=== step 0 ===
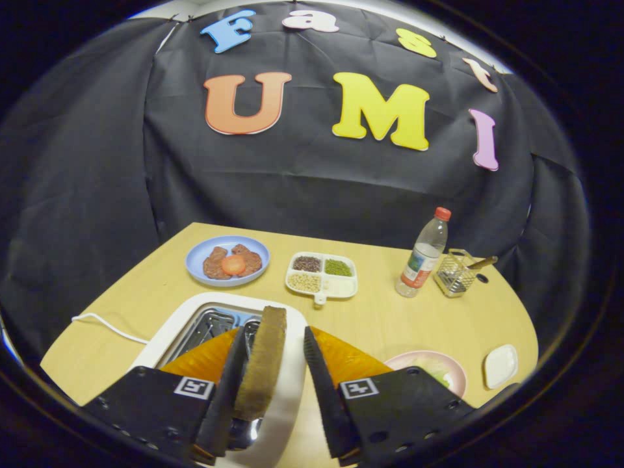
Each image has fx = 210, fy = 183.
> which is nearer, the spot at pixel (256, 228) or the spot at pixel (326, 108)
the spot at pixel (326, 108)
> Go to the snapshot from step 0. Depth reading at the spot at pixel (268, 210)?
72.4 centimeters
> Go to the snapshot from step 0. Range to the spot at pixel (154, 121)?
49.7 centimeters
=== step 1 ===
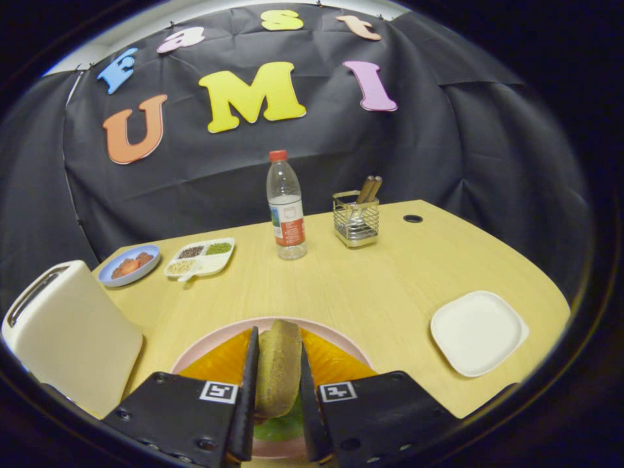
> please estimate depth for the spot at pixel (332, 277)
34.8 centimeters
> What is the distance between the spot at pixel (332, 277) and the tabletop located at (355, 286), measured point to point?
4.6 centimeters
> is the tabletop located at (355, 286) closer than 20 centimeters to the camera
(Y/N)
N
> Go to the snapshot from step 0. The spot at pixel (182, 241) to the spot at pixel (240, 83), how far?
67.6 centimeters
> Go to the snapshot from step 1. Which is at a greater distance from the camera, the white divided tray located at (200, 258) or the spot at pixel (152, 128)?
the spot at pixel (152, 128)
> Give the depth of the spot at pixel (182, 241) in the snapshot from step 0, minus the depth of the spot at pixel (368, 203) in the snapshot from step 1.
15.7 centimeters
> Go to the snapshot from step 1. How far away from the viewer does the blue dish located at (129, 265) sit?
37.0 centimeters
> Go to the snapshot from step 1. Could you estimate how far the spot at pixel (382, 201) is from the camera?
79.9 centimeters
